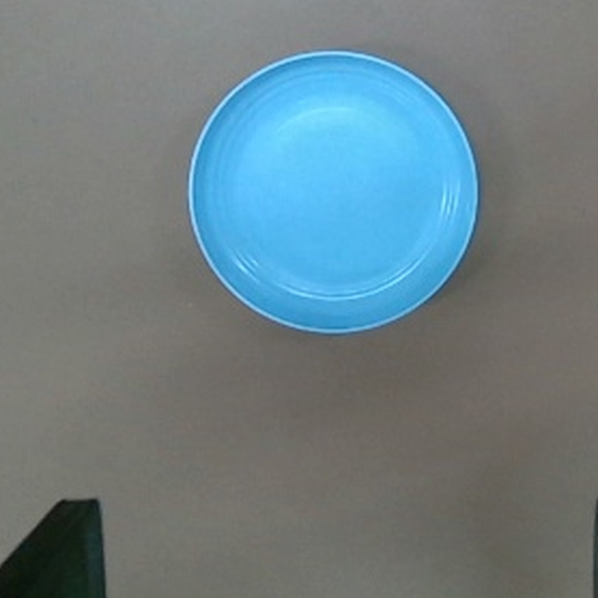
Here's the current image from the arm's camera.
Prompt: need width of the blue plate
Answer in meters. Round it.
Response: 0.20 metres

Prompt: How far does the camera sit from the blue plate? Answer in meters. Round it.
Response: 0.59 metres

